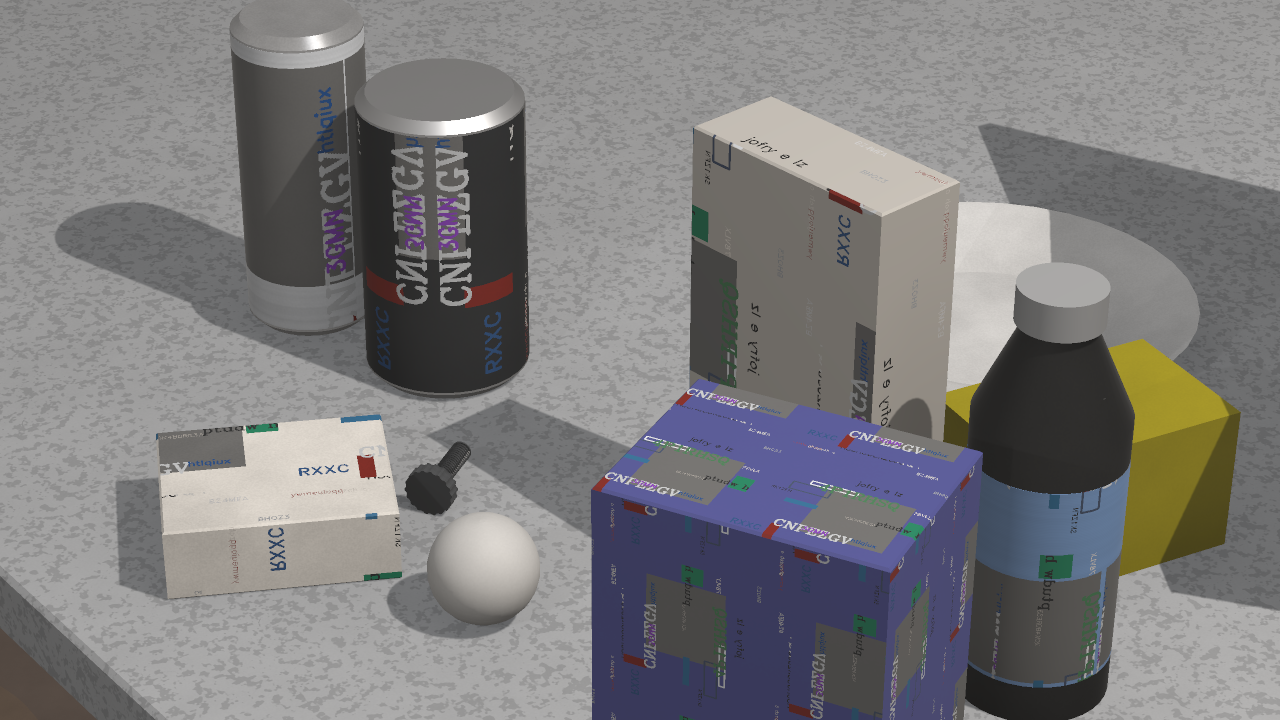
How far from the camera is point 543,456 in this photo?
3.746ft

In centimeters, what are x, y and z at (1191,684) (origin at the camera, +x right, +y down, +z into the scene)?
(18.9, 11.1, 101.6)

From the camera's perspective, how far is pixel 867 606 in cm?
79.0

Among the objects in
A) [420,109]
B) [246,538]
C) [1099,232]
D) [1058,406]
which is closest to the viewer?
[1058,406]

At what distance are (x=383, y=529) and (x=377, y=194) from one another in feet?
0.491

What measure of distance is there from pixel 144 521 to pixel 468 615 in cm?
14.8

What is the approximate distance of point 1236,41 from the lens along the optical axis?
1.485 m

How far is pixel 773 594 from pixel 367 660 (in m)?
0.262

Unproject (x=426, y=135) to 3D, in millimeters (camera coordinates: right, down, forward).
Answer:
(-81, -85, 1117)

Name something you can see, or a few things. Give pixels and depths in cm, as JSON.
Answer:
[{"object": "box", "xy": [277, 506], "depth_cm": 105.7}, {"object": "bolt", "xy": [437, 481], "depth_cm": 109.7}]

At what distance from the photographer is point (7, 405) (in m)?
1.173

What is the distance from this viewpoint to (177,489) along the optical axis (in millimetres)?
1067

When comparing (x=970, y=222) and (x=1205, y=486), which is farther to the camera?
(x=970, y=222)

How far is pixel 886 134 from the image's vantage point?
54.75 inches

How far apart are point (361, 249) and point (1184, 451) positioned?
0.334 metres

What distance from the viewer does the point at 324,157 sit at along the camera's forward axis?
1180 mm

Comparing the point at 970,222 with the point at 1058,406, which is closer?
the point at 1058,406

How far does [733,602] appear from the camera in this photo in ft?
2.659
